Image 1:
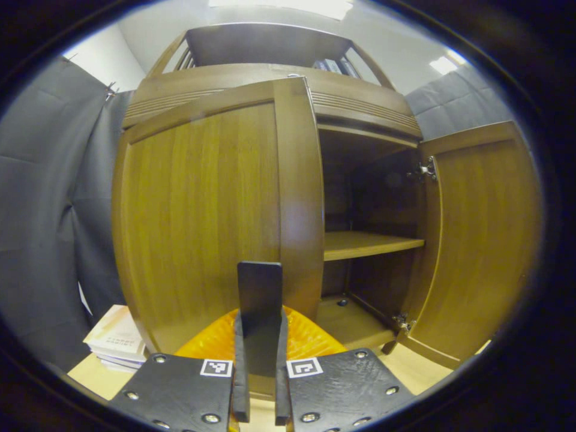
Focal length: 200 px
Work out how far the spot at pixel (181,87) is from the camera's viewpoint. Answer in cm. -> 22.5 cm
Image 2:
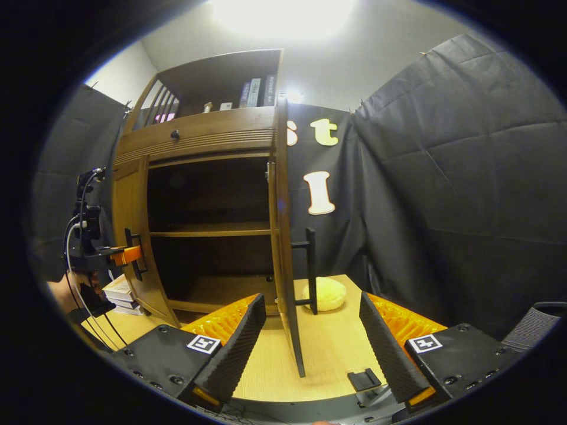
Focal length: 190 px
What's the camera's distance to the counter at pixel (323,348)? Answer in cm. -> 41.2 cm
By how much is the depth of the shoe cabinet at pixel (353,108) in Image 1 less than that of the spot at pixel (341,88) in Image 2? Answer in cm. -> 108.0 cm
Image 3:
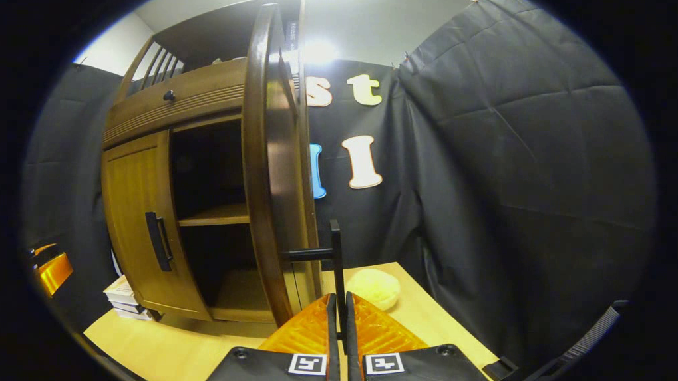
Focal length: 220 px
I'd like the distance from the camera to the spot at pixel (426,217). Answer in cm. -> 103.5 cm
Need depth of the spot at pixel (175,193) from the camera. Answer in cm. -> 38.0 cm
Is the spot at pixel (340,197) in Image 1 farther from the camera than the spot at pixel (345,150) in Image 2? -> no
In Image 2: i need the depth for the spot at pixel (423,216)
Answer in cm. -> 66.9 cm
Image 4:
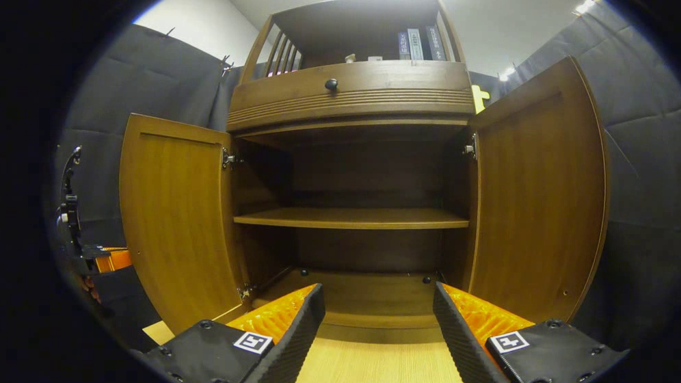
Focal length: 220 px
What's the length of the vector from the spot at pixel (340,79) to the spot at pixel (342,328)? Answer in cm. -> 72.9 cm
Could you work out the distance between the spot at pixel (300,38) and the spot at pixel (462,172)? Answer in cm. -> 84.5 cm
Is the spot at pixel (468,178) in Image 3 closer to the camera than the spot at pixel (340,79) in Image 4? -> no
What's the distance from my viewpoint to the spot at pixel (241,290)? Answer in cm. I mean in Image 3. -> 54.0 cm
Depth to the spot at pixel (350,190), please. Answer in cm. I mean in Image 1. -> 64.0 cm
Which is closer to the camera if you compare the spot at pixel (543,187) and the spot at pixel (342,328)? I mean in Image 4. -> the spot at pixel (543,187)
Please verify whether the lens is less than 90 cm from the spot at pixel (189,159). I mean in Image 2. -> yes
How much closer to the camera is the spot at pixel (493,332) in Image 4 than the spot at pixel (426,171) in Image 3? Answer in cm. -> 98.9 cm
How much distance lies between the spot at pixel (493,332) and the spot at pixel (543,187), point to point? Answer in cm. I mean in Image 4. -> 20.8 cm
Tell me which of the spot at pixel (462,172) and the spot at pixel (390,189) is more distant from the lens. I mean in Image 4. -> the spot at pixel (390,189)
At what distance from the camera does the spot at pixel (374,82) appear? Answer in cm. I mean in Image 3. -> 128.3 cm
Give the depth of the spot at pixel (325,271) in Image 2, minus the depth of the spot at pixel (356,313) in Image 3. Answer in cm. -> 122.1 cm
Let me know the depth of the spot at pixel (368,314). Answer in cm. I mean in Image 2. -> 10.3 cm
